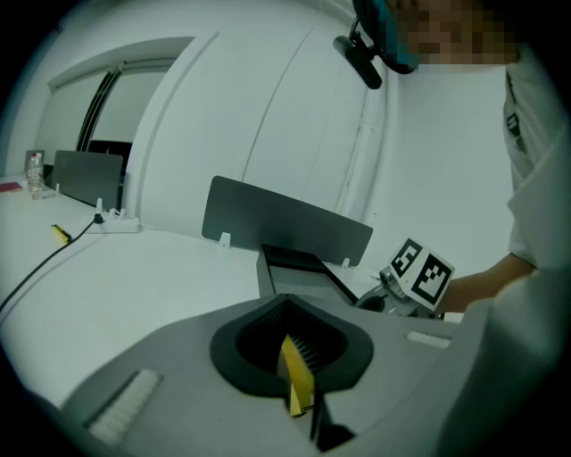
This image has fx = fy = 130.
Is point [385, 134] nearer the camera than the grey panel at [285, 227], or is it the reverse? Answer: the grey panel at [285, 227]
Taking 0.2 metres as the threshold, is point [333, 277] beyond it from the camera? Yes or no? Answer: yes
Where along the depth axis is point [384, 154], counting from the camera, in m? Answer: approx. 0.683 metres
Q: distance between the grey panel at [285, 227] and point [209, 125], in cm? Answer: approx. 56.6 centimetres
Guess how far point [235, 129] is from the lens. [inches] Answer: approx. 19.6 inches
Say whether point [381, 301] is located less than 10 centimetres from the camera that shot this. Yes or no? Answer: no
